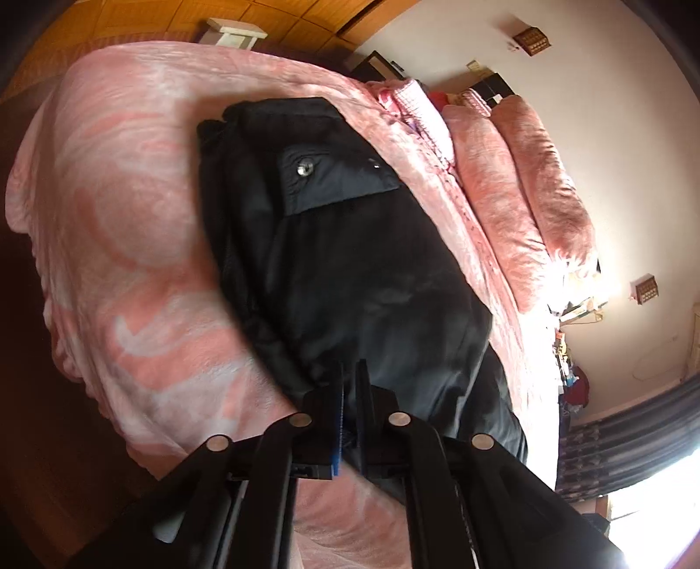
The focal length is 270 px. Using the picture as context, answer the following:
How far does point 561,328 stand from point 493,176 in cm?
191.2

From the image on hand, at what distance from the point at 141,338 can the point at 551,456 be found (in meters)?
1.204

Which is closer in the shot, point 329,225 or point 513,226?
point 329,225

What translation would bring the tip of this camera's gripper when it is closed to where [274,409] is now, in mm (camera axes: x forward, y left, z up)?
(2, 40, -25)

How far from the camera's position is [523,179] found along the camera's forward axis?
593 mm

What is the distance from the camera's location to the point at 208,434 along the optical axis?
10.8cm

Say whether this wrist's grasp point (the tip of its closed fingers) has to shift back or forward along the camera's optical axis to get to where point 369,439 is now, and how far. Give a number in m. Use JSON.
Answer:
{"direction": "back", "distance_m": 0.057}

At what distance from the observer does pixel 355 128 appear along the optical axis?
1.137 ft

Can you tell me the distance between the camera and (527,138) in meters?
0.556

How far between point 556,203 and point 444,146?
36.3cm

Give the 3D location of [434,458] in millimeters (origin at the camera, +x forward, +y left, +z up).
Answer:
(60, -23, -43)

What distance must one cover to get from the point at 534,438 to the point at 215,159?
2.663 ft

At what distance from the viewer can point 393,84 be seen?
530 mm

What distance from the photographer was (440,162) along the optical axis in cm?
61.6

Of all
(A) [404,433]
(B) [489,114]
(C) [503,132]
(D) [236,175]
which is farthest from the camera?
(B) [489,114]

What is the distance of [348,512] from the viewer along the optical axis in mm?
133

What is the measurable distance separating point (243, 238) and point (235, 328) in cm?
4.8

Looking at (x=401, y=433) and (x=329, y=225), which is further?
(x=329, y=225)

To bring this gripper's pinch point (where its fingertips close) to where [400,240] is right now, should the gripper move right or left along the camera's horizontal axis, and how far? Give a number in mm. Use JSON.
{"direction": "right", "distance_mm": 38}

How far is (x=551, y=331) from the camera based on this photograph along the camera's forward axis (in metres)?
1.381

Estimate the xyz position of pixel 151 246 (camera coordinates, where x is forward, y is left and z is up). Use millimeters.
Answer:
(111, 104, 27)

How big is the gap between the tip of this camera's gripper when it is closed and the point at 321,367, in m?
0.015

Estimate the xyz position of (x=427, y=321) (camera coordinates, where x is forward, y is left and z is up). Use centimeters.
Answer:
(18.4, -5.5, -1.6)

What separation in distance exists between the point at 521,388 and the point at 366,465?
580mm

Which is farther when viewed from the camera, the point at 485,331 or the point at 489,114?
the point at 489,114

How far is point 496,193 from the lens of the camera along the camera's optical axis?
1.988ft

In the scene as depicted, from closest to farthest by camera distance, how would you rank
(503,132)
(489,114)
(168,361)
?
(168,361), (503,132), (489,114)
